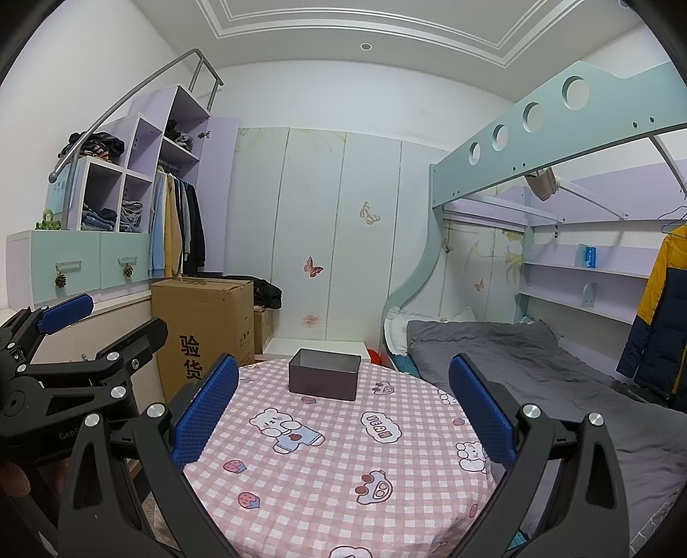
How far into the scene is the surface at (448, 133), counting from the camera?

169.6 centimeters

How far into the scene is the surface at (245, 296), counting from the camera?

119.2 centimeters

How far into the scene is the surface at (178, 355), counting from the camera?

102.7 centimeters

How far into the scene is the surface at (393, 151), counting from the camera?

167.9 centimeters

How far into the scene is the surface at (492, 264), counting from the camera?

177.4 centimeters

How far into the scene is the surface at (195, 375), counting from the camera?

103.9 centimeters

